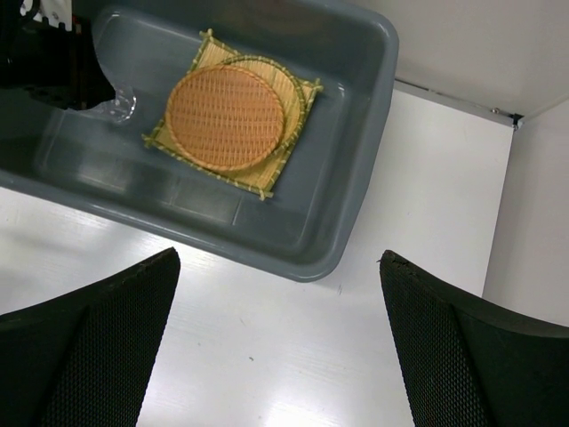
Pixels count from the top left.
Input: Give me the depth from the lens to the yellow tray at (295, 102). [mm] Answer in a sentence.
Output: From where the picture was taken, the yellow tray at (295, 102) is about 565 millimetres away.
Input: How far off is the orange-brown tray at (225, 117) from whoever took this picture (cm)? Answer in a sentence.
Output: From the lens, the orange-brown tray at (225, 117) is about 54.6 centimetres away.
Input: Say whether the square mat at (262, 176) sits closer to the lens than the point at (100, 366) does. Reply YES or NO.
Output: NO.
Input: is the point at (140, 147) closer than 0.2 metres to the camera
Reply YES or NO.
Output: NO.
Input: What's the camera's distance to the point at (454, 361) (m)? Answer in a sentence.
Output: The distance from the camera to the point at (454, 361) is 0.080 metres.
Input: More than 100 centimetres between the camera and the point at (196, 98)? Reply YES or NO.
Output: NO.
